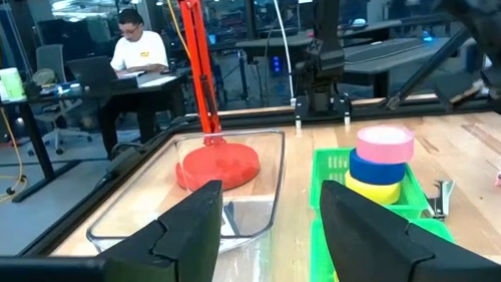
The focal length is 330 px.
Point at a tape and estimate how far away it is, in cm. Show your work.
Position in the image: (383, 194)
Endpoints: (345, 183), (398, 195)
Span in the image = √((398 − 345)² + (195 − 183)²) = 54 px
Physical span ≈ 6.1 cm
Depth = focal length × physical span / span in the image = 330 × 6.1 / 54 = 37.3 cm
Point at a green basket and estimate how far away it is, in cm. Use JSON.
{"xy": [330, 159], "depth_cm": 46.9}
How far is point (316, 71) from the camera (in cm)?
69.6
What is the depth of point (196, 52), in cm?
50.3
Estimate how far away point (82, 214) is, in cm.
49.1
